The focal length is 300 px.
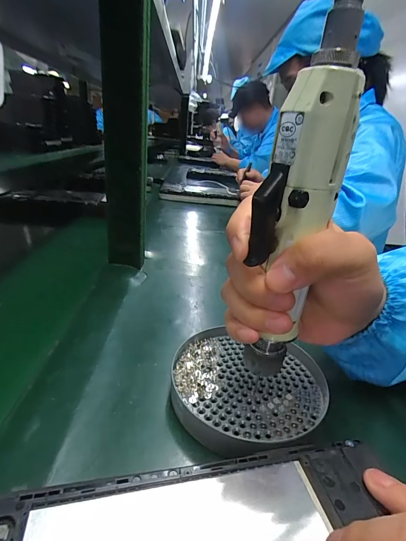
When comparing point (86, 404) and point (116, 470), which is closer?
point (116, 470)

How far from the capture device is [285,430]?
195mm

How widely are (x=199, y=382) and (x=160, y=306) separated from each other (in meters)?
0.13

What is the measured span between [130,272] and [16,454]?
24.6cm

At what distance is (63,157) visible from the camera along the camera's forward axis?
1.79 metres

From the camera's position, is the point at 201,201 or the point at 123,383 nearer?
the point at 123,383

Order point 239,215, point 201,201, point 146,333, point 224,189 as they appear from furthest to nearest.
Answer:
point 224,189 → point 201,201 → point 146,333 → point 239,215

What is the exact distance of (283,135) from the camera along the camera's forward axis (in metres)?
0.14

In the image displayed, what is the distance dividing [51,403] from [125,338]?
0.278ft

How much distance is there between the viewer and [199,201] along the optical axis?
854 millimetres

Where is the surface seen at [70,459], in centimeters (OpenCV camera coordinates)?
(-7.6, 10.8, 17.4)

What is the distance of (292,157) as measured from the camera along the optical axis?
141mm

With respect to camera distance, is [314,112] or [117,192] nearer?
[314,112]

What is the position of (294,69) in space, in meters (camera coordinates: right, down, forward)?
(0.222, -0.488, 0.740)

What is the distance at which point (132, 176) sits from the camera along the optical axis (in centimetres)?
57.4

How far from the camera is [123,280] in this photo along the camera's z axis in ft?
1.22

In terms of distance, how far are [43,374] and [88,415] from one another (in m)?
0.05

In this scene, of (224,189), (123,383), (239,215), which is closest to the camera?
(239,215)

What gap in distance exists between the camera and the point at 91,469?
171 millimetres

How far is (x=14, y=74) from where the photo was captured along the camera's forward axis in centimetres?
165.5

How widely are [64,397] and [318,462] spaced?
16.6 cm

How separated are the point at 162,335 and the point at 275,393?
119 mm

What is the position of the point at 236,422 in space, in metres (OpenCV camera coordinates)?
(0.022, 0.099, 0.198)
